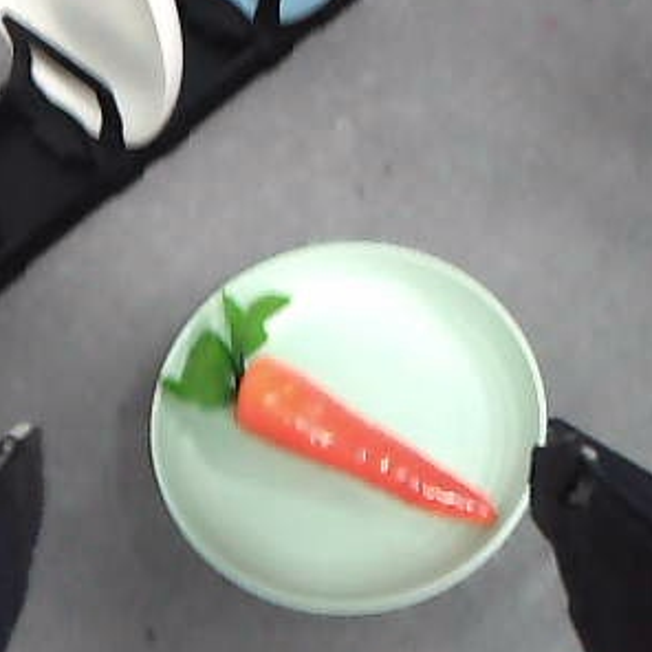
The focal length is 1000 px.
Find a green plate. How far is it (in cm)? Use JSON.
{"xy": [395, 329], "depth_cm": 55.6}
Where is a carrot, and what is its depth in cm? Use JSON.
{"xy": [287, 408], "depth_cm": 50.8}
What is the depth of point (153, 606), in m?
0.49
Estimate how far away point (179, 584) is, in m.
0.50
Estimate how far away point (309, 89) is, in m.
0.67
